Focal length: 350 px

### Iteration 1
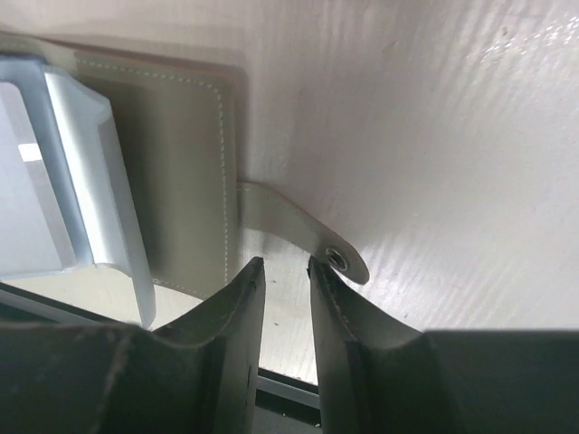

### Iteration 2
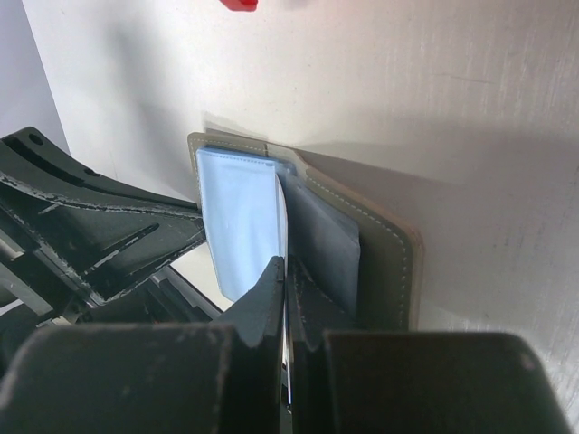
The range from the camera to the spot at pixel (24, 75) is 504 millimetres.
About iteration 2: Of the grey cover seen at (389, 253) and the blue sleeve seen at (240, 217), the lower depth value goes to the grey cover.
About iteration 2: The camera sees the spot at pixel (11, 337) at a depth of 308 millimetres.
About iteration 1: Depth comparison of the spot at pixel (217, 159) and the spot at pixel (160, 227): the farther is the spot at pixel (160, 227).
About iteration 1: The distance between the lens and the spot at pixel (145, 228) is 161 millimetres.
